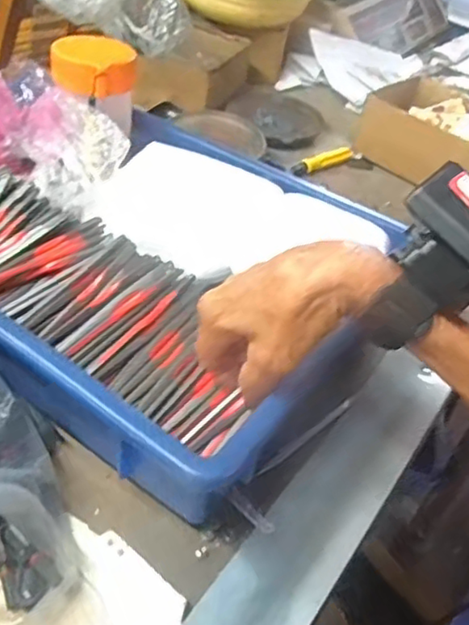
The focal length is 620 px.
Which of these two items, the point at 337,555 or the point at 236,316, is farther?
the point at 337,555

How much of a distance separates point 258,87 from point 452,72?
312 mm

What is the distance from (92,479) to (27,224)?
0.185 metres

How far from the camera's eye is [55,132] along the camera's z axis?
0.542 meters

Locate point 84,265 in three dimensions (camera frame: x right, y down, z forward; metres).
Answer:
(-0.104, -0.033, 0.425)

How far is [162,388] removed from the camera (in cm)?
39.0

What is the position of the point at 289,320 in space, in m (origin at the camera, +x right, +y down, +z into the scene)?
(0.027, 0.004, 0.303)

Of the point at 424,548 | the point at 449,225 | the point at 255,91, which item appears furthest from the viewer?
the point at 424,548

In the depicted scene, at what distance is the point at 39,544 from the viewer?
1.078 feet

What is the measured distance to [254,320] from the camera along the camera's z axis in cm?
31.4

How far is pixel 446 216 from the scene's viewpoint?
272 mm

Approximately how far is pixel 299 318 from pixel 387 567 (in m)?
0.826

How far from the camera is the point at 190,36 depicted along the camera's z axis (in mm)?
762

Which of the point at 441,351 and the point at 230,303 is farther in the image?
the point at 230,303

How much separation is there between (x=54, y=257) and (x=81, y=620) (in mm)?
228

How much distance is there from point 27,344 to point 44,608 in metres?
0.138

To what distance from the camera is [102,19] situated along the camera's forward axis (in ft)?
2.169

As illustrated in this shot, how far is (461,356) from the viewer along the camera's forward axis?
11.25 inches

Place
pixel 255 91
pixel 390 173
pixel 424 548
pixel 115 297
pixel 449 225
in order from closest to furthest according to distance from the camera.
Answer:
pixel 449 225 < pixel 115 297 < pixel 390 173 < pixel 255 91 < pixel 424 548

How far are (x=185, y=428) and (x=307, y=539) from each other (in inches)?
3.76

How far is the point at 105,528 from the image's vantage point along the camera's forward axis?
365 mm

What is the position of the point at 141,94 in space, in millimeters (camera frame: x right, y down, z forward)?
(-110, -259, 727)

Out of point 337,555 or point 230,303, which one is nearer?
point 230,303
